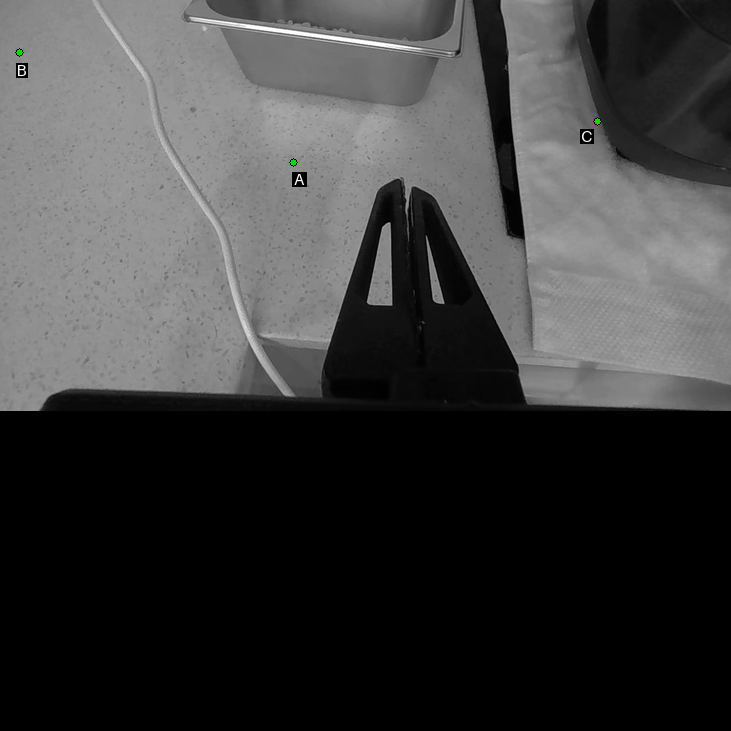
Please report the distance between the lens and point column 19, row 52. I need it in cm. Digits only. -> 41.8
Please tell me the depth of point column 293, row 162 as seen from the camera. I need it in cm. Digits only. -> 35.9
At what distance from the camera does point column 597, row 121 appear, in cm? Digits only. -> 40.7
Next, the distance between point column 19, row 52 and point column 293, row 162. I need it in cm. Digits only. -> 35.3
